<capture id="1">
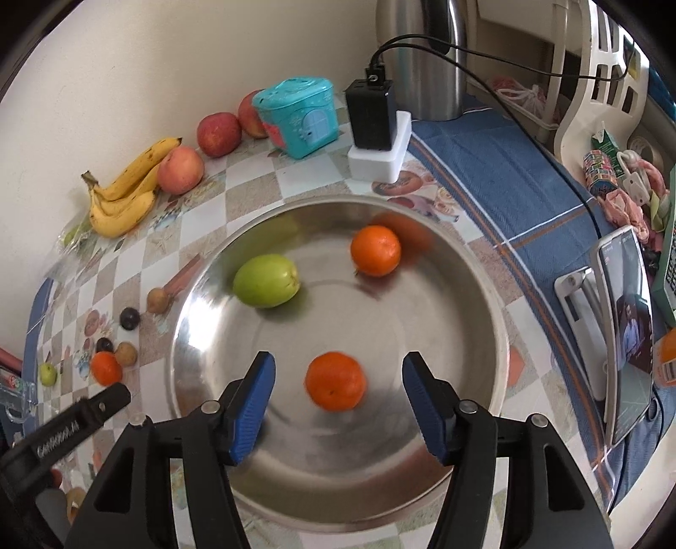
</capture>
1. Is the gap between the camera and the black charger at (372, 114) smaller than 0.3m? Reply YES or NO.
YES
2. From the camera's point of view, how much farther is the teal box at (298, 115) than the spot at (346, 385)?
The teal box at (298, 115) is farther by 0.093m.
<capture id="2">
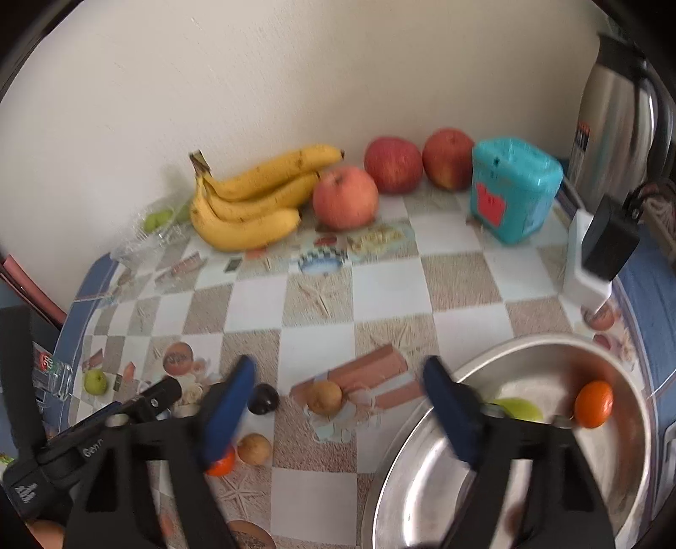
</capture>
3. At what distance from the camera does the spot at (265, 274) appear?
Approximately 0.274m.
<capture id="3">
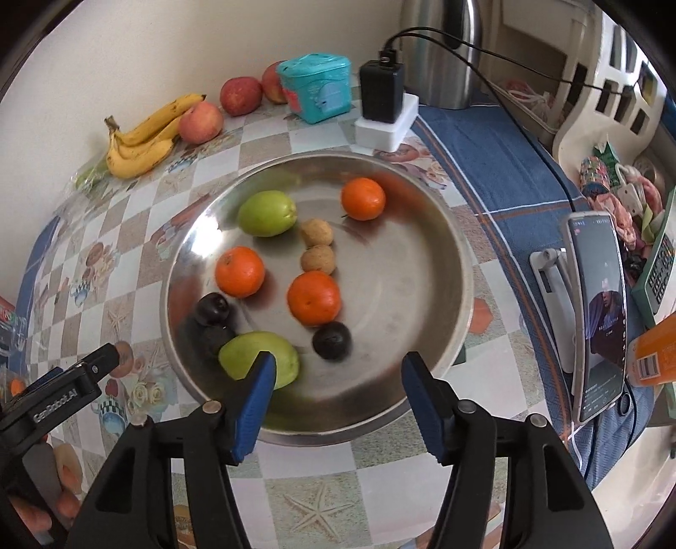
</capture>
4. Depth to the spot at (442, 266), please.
0.175m, roughly.
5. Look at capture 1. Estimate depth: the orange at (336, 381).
Approximately 0.138m.
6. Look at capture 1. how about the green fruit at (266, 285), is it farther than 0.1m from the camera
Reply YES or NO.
YES
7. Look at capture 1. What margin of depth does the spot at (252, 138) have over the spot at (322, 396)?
The gap is 0.207m.
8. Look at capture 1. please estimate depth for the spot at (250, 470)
The depth is 0.136m.
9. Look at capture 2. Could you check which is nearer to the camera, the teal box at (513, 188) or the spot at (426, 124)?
Going with the teal box at (513, 188).
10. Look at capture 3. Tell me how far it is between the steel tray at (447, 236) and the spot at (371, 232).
0.066m
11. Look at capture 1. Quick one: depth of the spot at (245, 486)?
It's about 0.122m away.
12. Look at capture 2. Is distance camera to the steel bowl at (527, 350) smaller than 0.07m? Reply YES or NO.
NO
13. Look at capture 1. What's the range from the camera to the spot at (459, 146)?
Depth: 0.253m.
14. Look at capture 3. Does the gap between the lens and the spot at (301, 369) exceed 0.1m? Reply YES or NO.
YES
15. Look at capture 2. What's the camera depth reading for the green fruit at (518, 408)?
About 0.118m.
